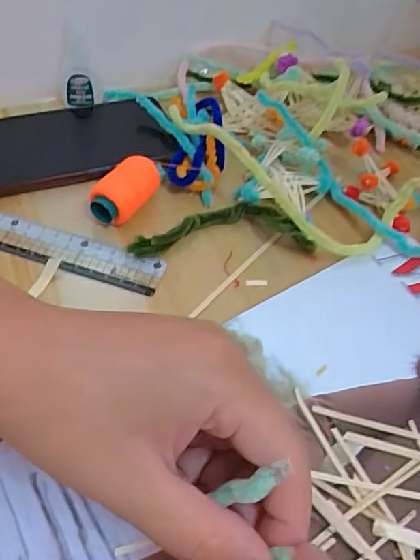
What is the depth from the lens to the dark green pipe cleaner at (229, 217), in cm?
33.3
